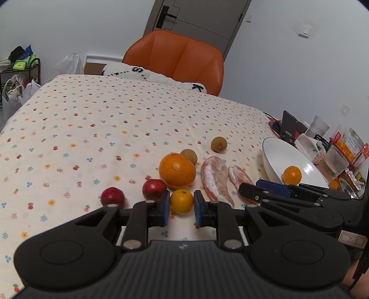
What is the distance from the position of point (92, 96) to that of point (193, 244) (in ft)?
1.12

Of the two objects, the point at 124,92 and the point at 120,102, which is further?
the point at 124,92

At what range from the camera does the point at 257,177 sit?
27.9 cm

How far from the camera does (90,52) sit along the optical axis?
1214mm

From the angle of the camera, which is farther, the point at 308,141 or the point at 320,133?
the point at 320,133

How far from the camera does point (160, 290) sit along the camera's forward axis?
1.48 inches

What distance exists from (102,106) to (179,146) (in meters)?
0.17

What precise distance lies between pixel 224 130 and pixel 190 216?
0.766 feet

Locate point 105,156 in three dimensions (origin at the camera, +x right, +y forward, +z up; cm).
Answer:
(-9.8, 20.4, -0.3)

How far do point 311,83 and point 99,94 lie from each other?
113.2 cm

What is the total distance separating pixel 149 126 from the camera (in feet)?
0.94

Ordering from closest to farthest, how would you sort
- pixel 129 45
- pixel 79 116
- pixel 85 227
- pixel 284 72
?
pixel 85 227
pixel 79 116
pixel 284 72
pixel 129 45

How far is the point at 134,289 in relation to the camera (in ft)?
0.12

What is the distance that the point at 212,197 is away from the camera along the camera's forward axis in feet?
0.66

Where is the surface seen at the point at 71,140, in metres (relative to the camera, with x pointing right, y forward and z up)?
(-0.152, 0.200, 0.018)

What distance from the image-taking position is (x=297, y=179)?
0.868 ft

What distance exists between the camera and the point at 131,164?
0.21 metres

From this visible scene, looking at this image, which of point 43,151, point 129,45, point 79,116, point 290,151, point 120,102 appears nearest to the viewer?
point 43,151

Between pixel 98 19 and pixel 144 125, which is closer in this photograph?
pixel 144 125

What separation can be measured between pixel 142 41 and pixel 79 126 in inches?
26.31

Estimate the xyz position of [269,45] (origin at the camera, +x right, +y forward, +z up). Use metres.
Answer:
(0.705, 1.068, 0.883)

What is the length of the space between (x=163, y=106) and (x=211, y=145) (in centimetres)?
14.3

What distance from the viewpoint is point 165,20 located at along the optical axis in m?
1.21
